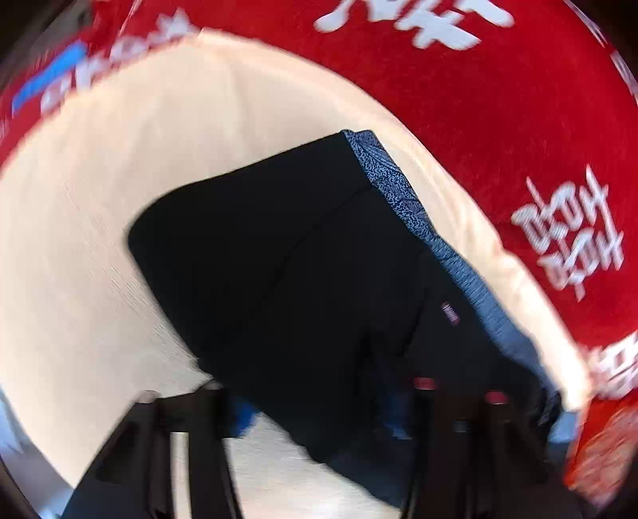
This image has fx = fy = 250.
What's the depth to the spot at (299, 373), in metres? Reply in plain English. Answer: The camera is separated from the spot at (299, 373) by 0.119 m.
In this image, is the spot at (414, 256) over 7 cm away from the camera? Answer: Yes
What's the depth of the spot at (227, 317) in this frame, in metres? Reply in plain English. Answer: The distance between the lens and the spot at (227, 317) is 0.118 m.
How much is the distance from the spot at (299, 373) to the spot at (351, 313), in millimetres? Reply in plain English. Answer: The spot at (351, 313) lies at a distance from the spot at (299, 373) of about 43 mm.
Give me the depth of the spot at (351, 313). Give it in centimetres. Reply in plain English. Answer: Measured from the camera, the spot at (351, 313) is 13.4 cm away.
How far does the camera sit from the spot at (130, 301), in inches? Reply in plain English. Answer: The camera is separated from the spot at (130, 301) by 5.0 in.
